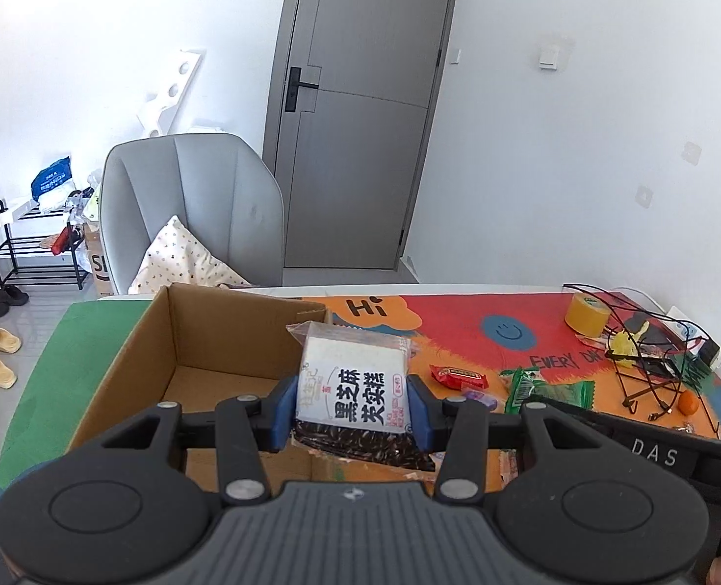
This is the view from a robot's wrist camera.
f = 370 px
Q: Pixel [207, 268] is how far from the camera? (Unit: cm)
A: 78.2 cm
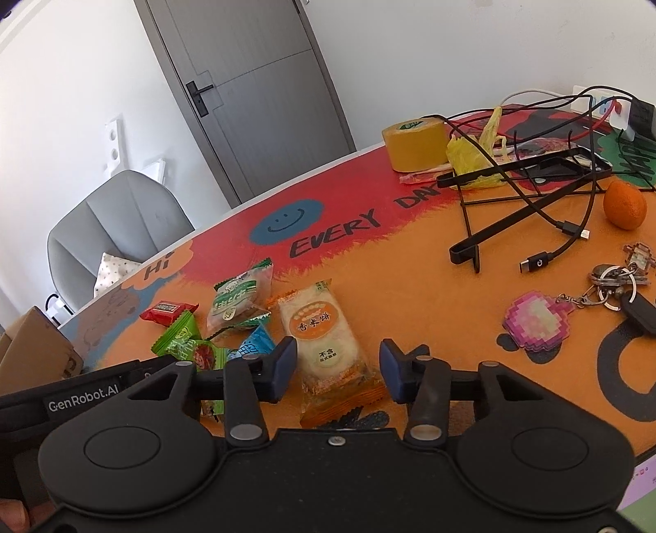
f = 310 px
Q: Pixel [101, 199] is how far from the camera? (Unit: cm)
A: 70.2 cm
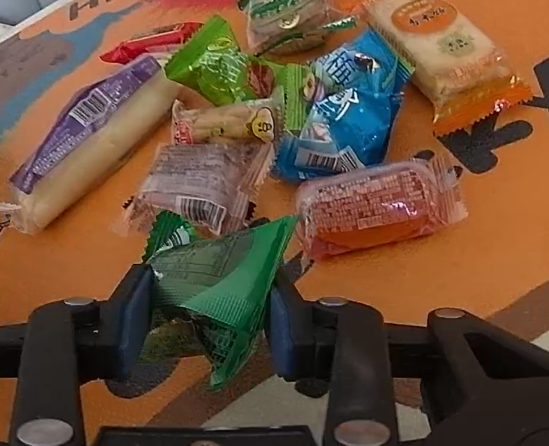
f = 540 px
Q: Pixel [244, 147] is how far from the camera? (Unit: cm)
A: 22.5 cm
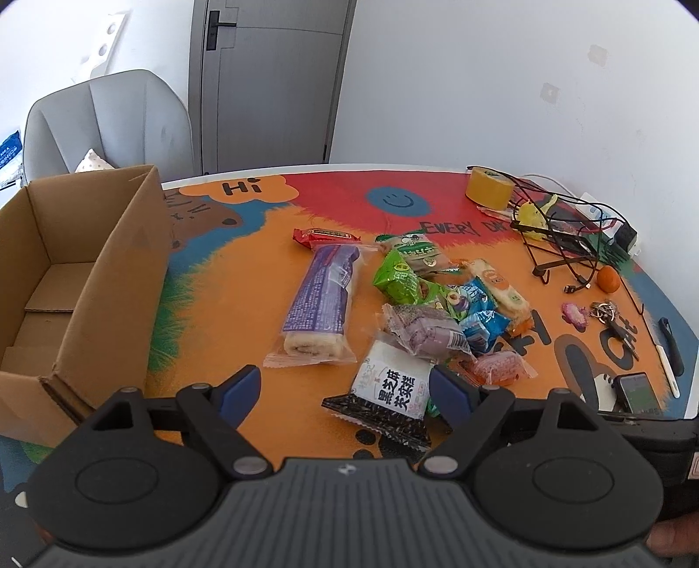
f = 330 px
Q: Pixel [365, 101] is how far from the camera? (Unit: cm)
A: 142.8 cm
